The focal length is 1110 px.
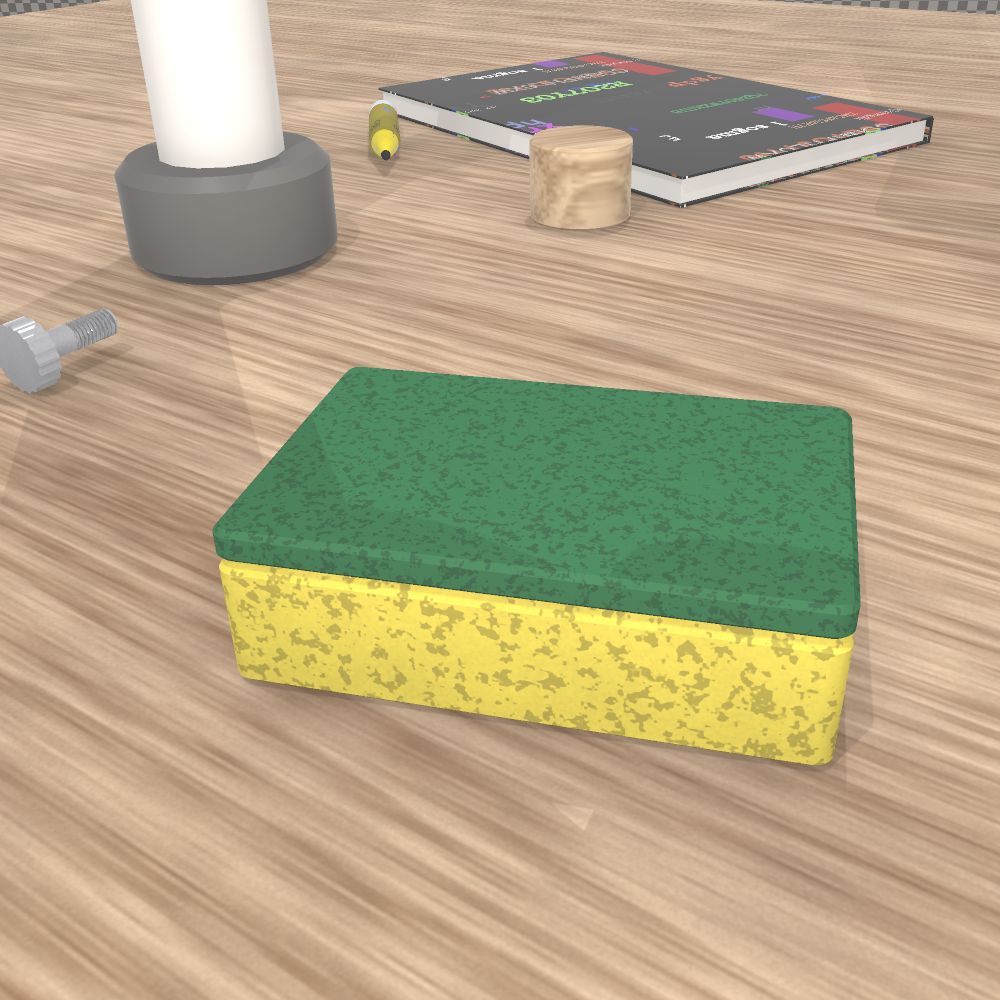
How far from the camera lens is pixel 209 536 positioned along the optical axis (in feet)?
0.762

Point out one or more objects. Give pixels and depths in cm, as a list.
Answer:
- marker (384, 130): 48.7 cm
- book (666, 121): 49.3 cm

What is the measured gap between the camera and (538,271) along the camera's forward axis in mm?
366

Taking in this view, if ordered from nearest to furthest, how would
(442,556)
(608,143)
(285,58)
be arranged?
(442,556), (608,143), (285,58)

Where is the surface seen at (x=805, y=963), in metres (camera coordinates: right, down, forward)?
(0.039, 0.060, 0.142)

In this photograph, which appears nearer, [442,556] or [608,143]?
[442,556]

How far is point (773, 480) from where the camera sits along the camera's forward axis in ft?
0.605

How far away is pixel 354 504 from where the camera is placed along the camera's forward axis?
7.13 inches

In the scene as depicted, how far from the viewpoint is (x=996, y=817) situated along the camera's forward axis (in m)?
0.162

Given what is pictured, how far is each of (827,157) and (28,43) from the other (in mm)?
610

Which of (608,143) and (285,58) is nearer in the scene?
(608,143)

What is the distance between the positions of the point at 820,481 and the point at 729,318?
153 mm

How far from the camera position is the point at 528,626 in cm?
16.9

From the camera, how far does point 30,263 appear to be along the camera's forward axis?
38.4 centimetres

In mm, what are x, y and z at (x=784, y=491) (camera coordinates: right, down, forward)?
(47, -1, 181)

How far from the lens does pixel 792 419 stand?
203 mm

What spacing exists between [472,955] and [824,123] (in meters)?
0.431
